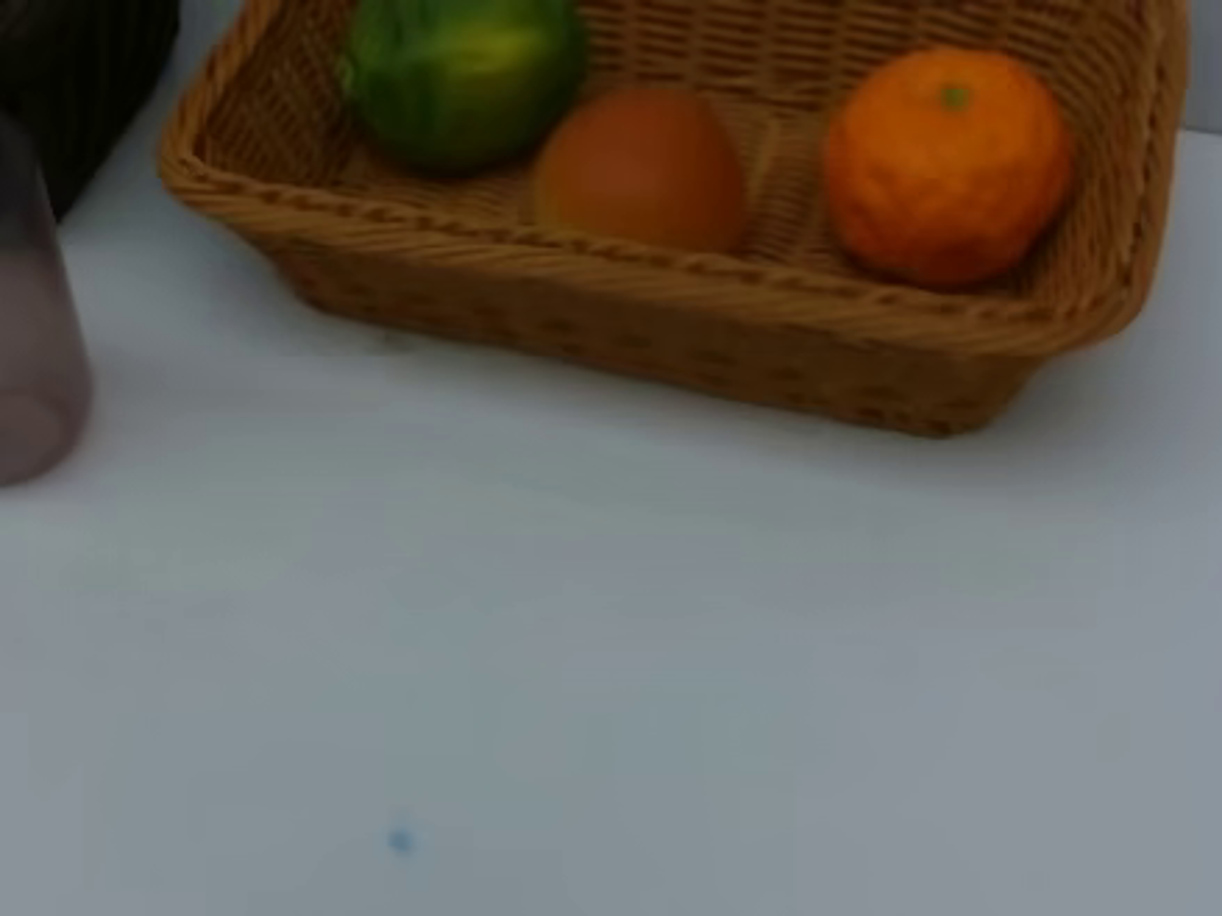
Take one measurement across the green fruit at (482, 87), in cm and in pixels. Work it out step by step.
Real size: about 8.2 cm
Opposite edges: (343, 87), (580, 87)
Apparent size = 580 - 343 = 237 px
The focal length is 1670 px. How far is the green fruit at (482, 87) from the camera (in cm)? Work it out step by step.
Depth = focal length * real size / apparent size = 1670 * 8.2 / 237 = 57.8 cm
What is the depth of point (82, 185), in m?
0.639
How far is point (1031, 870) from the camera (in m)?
0.435
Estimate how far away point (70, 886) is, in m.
0.448
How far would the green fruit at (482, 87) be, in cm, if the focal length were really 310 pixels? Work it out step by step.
Depth = focal length * real size / apparent size = 310 * 8.2 / 237 = 10.7 cm
